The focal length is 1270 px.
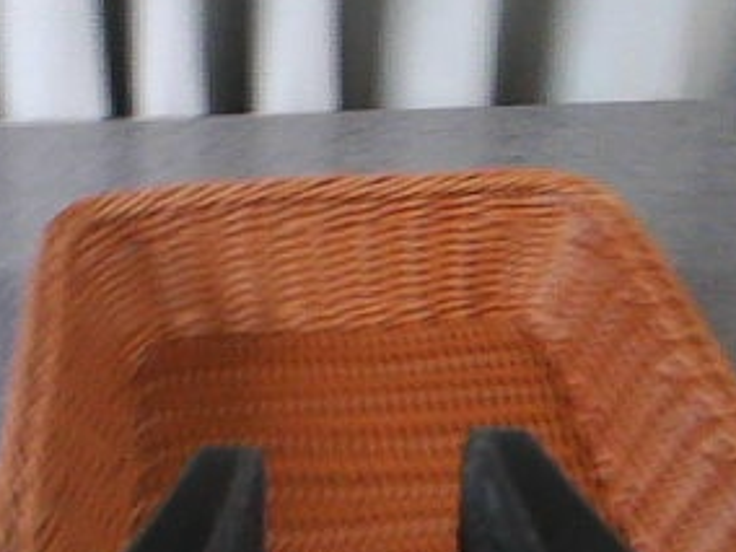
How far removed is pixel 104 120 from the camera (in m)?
0.72

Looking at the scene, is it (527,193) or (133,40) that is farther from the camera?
(133,40)

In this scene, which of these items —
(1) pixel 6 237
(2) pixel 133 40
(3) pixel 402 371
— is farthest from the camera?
(2) pixel 133 40

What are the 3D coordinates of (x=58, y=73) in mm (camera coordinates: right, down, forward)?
(-176, -115, 720)

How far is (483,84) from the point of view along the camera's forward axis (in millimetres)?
764

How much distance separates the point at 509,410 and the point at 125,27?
0.36 m

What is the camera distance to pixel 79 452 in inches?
16.70

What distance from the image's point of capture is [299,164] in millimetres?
692

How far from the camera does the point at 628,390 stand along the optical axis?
1.544ft

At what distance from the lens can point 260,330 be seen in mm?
536

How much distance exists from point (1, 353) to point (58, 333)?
0.343 ft

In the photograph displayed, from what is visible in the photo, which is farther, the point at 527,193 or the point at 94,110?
the point at 94,110

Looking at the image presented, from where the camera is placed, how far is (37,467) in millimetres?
386

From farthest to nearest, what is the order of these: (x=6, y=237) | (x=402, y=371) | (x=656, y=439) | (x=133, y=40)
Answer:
(x=133, y=40)
(x=6, y=237)
(x=402, y=371)
(x=656, y=439)

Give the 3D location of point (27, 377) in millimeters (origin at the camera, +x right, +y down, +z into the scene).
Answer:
(-111, 33, 420)

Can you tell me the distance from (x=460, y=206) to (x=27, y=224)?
0.22 m

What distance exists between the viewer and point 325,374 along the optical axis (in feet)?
1.69

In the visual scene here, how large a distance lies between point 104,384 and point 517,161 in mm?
310

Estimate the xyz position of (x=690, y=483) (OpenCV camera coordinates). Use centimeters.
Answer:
(10.6, 6.8, 42.3)

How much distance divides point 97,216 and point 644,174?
0.32 meters

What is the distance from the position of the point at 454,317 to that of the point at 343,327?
48 mm

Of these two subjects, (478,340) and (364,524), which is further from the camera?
(478,340)

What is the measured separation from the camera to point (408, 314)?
0.54m
